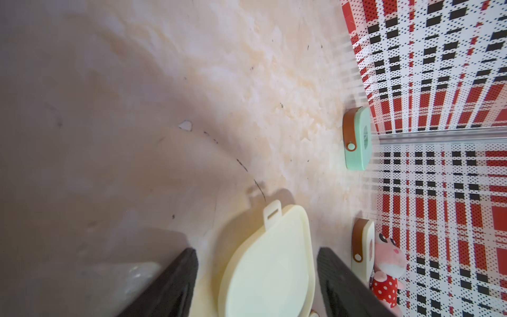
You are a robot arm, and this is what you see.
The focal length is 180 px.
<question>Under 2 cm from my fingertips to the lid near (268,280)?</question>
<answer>Nope.</answer>
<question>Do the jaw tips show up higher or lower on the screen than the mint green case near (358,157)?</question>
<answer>Lower.</answer>
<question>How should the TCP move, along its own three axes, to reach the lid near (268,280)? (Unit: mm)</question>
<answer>9 mm right, 48 mm down, 17 mm forward.</answer>
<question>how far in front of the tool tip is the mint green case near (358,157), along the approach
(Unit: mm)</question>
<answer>220 mm.</answer>
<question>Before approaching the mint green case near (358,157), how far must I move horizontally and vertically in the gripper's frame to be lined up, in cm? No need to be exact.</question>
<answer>18 cm right, 6 cm down.</answer>
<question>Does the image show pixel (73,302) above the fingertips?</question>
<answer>Nope.</answer>
